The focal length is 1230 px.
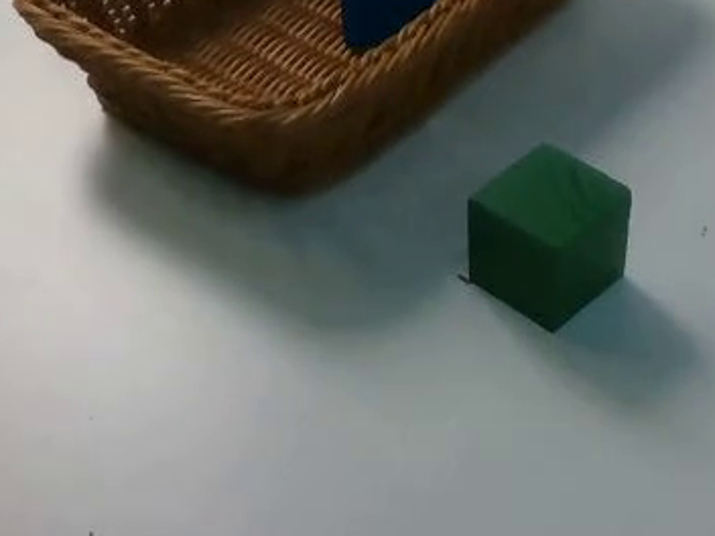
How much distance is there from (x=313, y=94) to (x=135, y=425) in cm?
16.0

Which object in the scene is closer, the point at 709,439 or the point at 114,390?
the point at 709,439

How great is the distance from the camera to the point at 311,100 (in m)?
0.540

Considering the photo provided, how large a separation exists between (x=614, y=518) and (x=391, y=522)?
0.277 ft

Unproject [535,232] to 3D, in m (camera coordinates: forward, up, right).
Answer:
(0.499, 0.014, 0.072)

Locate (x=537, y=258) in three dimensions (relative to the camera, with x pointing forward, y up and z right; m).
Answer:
(0.504, 0.004, 0.073)

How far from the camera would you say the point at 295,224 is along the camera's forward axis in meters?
0.588

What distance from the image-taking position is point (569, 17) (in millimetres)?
696

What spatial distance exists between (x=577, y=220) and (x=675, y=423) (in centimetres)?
9.1

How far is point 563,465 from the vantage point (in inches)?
18.74

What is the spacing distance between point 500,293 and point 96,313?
0.586 ft

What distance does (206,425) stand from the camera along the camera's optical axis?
50.3 centimetres

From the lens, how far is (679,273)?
548mm

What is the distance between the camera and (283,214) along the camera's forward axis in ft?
1.948

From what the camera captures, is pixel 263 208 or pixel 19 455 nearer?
pixel 19 455

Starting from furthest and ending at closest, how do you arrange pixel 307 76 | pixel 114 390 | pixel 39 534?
pixel 307 76 → pixel 114 390 → pixel 39 534

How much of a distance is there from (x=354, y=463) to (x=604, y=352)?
0.389ft

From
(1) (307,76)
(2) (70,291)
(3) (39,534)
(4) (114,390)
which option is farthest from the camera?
(1) (307,76)

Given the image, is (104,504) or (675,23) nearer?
(104,504)

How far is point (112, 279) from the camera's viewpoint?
0.569 meters

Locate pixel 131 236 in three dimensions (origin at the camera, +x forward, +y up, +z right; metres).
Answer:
(0.589, 0.014, -0.106)

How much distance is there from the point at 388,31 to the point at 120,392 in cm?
25.2

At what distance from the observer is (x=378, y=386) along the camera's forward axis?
1.680 feet
